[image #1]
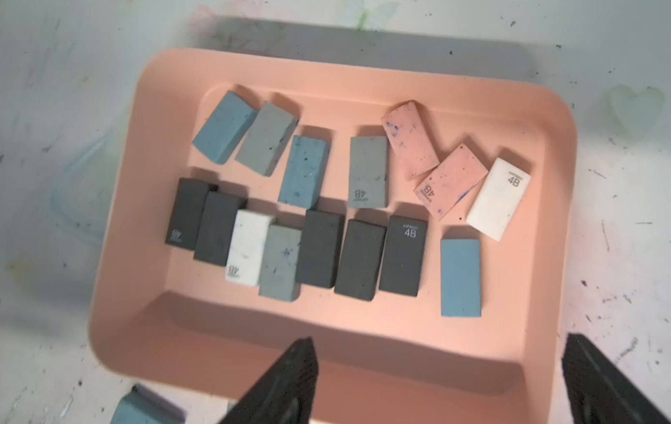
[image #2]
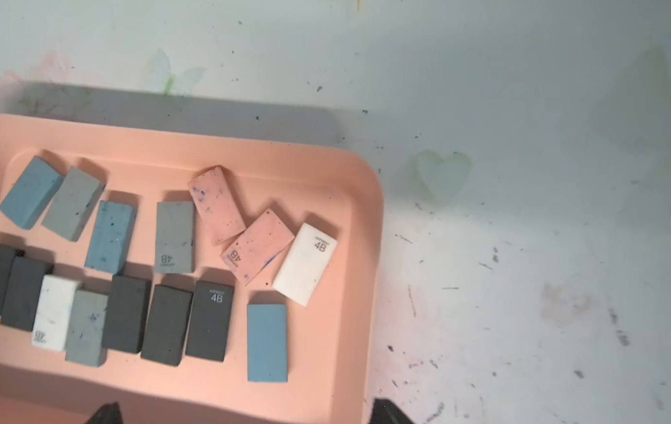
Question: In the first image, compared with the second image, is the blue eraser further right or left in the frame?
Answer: right

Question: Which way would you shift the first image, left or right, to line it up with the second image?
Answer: left

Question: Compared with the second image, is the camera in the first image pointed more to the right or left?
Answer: left

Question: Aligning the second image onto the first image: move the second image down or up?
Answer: up

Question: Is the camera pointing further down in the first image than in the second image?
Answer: yes

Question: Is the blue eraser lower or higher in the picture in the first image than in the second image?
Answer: higher

